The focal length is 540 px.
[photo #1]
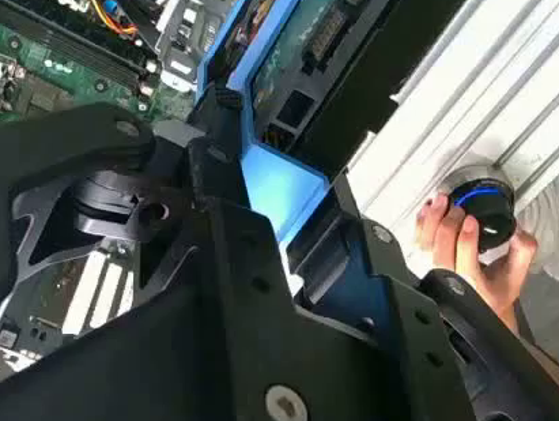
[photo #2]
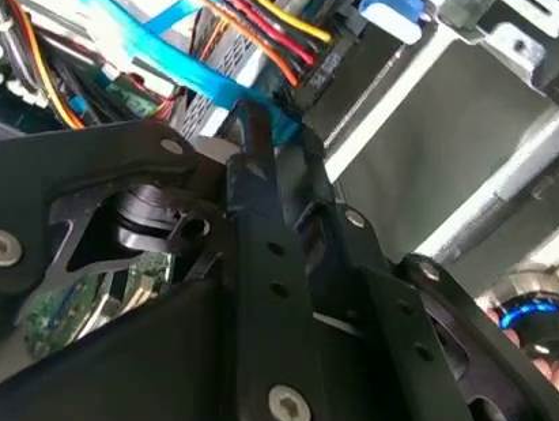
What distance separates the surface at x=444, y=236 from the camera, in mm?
From the viewpoint of this photo, the surface at x=444, y=236 is 177 millimeters away.
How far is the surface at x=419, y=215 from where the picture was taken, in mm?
The estimated depth of the surface at x=419, y=215 from the camera is 228 millimeters.
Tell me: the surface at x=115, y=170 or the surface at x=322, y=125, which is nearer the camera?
Of the surface at x=115, y=170 and the surface at x=322, y=125, the one in front from the camera's view is the surface at x=115, y=170.
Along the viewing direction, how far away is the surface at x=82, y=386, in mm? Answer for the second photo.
Looking through the camera, the surface at x=82, y=386 is about 61 millimeters away.
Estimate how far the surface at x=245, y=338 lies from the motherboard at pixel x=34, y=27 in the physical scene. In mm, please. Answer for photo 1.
The distance from the motherboard at pixel x=34, y=27 to the surface at x=245, y=338 is 397 millimeters.
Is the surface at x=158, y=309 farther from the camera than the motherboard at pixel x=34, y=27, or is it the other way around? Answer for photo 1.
Looking at the surface at x=158, y=309 and the motherboard at pixel x=34, y=27, the one further back is the motherboard at pixel x=34, y=27.
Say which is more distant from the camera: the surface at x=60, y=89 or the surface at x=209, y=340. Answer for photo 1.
For the surface at x=60, y=89 versus the surface at x=209, y=340, the deeper object is the surface at x=60, y=89.
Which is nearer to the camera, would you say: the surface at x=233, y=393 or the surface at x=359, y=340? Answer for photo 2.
Weighing the surface at x=233, y=393 against the surface at x=359, y=340 for camera distance, the nearer is the surface at x=233, y=393.
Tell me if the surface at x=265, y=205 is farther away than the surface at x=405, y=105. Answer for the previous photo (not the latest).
no
